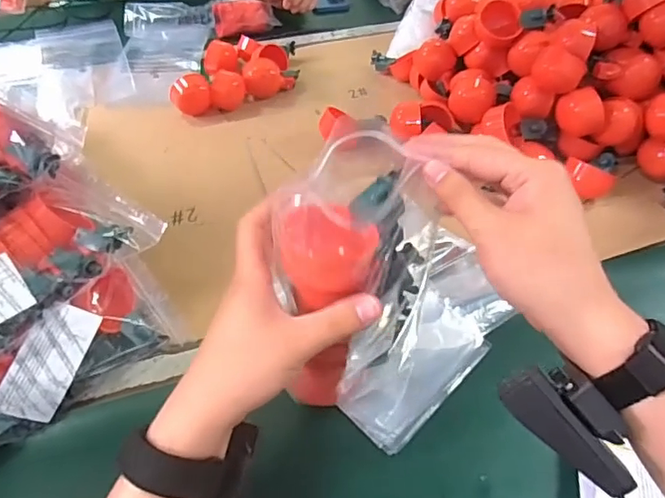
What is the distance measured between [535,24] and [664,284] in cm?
37.1

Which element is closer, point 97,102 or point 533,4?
point 533,4

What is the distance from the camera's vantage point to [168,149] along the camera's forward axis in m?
0.759

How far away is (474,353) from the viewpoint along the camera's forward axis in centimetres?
54.7

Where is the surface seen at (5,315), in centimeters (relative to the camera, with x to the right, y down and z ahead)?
(-26.6, 5.3, 44.0)

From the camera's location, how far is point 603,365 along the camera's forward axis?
29.1 cm

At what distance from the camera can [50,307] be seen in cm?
47.4

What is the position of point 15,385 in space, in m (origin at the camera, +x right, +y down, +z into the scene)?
(-0.268, 0.113, 0.461)

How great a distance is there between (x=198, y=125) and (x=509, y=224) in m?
0.620

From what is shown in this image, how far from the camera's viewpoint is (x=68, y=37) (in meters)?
1.002

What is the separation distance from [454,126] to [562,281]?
494 millimetres

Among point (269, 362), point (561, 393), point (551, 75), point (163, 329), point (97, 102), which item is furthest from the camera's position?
point (97, 102)

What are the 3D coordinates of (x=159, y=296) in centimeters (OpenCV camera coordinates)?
(-17.5, 4.7, 54.6)

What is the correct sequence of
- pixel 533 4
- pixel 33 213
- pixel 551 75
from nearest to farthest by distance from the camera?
pixel 33 213
pixel 551 75
pixel 533 4

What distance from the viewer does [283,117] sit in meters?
0.813

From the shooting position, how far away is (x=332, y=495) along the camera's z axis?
45.9 centimetres

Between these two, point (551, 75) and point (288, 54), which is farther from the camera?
point (288, 54)

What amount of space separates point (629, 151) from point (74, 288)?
0.699 meters

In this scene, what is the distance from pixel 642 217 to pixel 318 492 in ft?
1.672

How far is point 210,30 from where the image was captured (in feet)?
3.308

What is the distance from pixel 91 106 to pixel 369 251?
2.264 feet

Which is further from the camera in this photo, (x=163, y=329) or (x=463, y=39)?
(x=463, y=39)

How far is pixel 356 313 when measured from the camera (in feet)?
1.098
